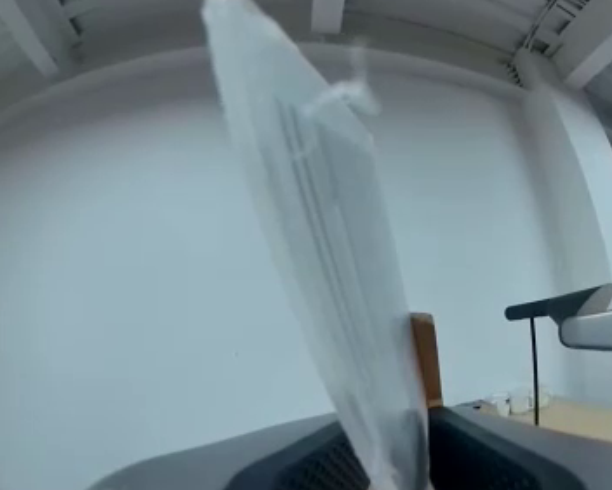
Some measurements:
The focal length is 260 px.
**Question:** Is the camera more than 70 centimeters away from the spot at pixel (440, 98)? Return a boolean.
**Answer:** true

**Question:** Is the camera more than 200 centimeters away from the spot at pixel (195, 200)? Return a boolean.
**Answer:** false

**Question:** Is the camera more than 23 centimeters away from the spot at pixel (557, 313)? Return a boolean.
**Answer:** true

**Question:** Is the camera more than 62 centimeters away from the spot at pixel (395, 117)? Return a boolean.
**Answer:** true

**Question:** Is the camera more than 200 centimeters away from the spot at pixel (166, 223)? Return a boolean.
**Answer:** false

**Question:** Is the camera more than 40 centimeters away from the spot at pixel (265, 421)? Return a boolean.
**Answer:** true

